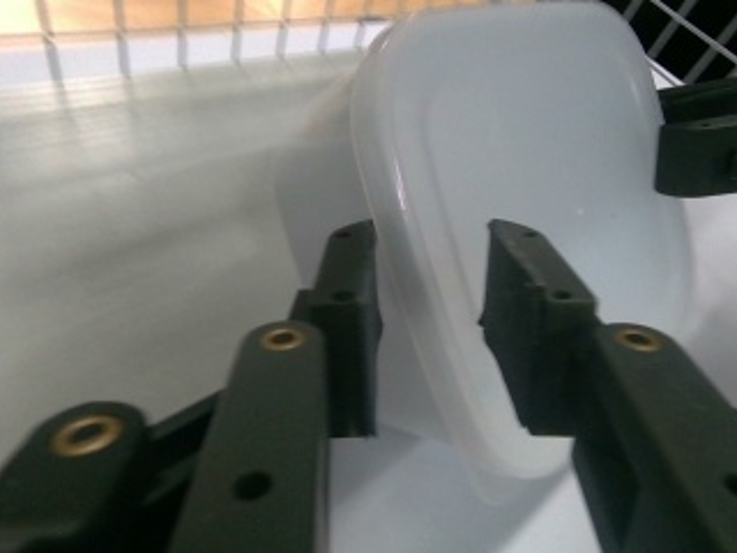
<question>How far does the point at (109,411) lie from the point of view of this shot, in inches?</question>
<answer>2.6 in or so.</answer>
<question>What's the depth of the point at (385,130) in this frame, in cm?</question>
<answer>11.5 cm or so.</answer>
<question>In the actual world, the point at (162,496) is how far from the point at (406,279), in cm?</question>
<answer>Estimated: 6.8 cm.</answer>
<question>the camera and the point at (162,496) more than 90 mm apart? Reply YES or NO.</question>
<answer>NO</answer>
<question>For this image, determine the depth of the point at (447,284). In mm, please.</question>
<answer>118 mm from the camera.</answer>
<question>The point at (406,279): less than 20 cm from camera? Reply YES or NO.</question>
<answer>YES</answer>
